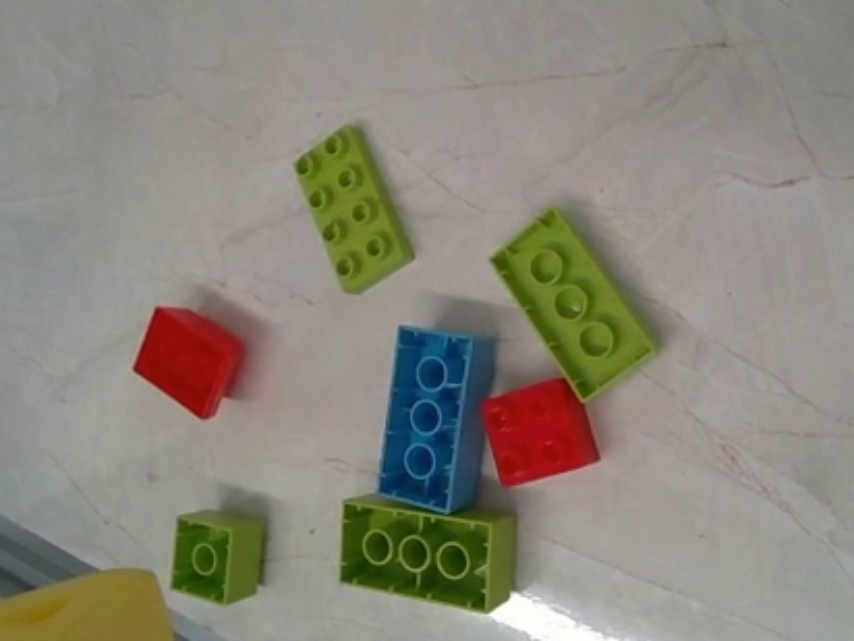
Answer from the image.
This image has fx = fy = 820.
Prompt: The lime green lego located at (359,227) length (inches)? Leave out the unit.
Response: 2.5

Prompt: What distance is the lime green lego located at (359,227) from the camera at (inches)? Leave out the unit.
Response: 13.0

